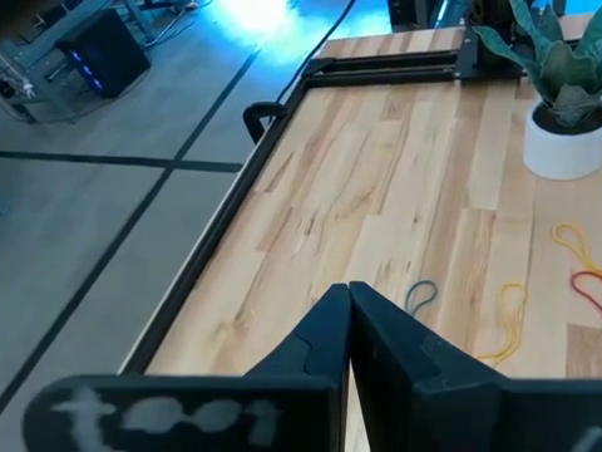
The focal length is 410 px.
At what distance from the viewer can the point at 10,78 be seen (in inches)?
122.09

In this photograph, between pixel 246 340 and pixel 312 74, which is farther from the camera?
pixel 312 74

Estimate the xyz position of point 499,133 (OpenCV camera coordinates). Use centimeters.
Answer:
(30.8, -14.3, 61.8)

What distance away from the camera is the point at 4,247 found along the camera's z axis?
2431mm

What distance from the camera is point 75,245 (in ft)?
7.279

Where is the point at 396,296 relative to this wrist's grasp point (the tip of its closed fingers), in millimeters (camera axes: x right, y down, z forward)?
(107, 69, 396)

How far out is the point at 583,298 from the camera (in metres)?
0.430

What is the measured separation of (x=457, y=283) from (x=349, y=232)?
169 millimetres

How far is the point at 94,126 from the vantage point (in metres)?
3.088

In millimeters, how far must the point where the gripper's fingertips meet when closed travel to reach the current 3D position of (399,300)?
412

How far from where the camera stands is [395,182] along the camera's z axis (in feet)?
2.048

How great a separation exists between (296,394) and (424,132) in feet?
2.280

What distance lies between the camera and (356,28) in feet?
9.261

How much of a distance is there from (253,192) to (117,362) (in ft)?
4.159

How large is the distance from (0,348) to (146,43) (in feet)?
9.646

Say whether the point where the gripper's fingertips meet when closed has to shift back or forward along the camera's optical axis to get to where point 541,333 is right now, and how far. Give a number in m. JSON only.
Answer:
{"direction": "forward", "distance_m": 0.313}

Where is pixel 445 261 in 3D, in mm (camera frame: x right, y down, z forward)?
(185, 46, 512)

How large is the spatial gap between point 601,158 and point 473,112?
8.38 inches

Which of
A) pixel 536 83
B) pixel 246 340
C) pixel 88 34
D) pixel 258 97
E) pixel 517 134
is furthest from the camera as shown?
pixel 88 34

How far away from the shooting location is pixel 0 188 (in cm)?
292.3

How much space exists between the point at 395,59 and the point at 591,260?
53.7 cm

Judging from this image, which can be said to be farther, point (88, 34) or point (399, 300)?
point (88, 34)

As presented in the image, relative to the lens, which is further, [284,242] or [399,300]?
[284,242]

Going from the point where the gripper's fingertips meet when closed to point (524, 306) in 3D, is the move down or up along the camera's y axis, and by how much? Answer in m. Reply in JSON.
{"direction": "down", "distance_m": 0.071}

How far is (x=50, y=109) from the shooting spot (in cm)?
335.5

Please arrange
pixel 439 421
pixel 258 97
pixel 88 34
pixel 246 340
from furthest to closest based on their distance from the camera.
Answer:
pixel 88 34, pixel 258 97, pixel 246 340, pixel 439 421

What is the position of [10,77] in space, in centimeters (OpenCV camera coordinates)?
(-216.2, -110.7, 308.0)
